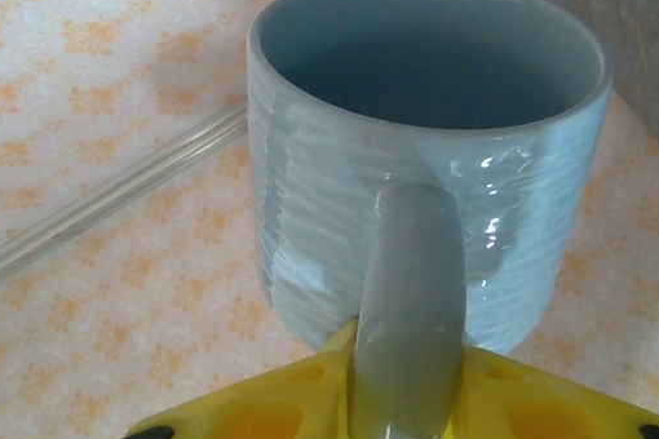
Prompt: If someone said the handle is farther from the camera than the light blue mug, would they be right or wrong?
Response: Wrong

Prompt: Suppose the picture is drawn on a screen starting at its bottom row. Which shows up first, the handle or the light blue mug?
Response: The handle

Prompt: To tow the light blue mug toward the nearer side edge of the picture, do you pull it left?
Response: No

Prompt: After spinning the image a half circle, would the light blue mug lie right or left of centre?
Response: Left

